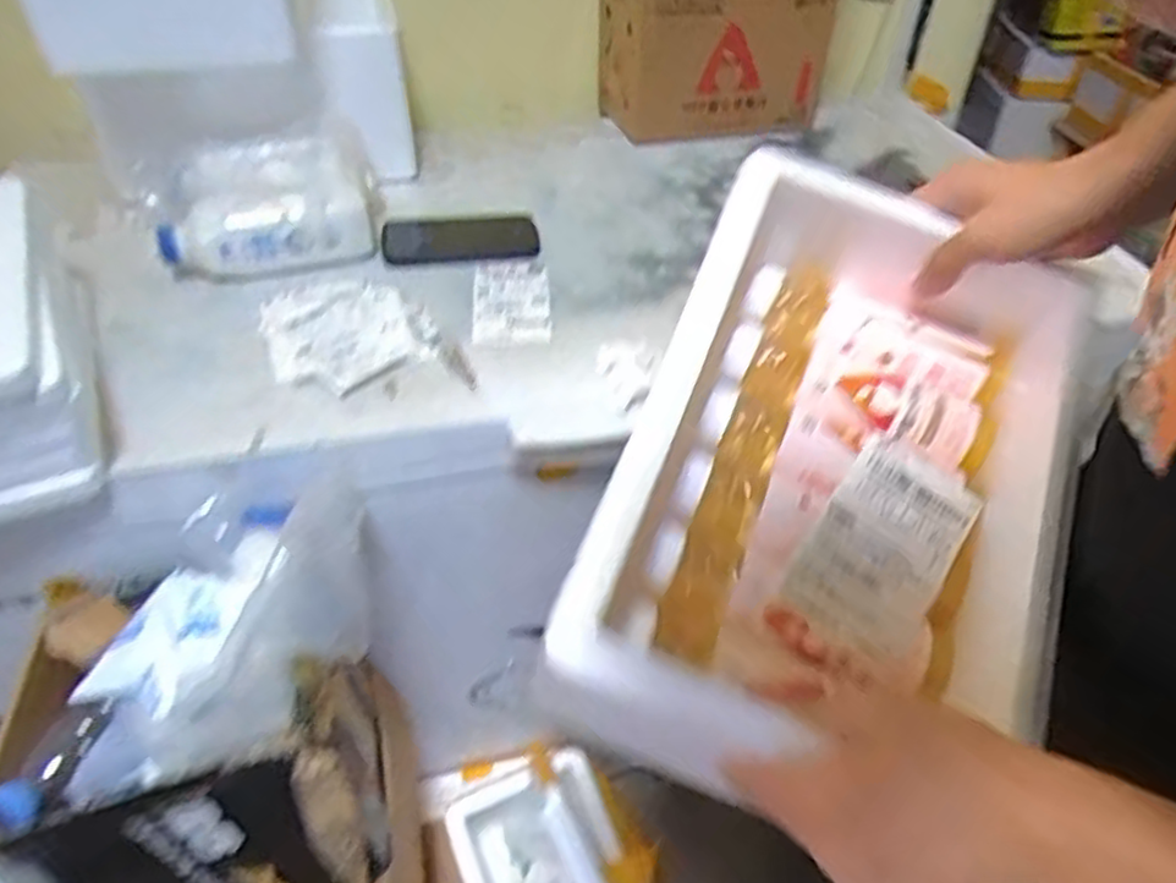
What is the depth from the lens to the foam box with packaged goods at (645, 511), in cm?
46.5
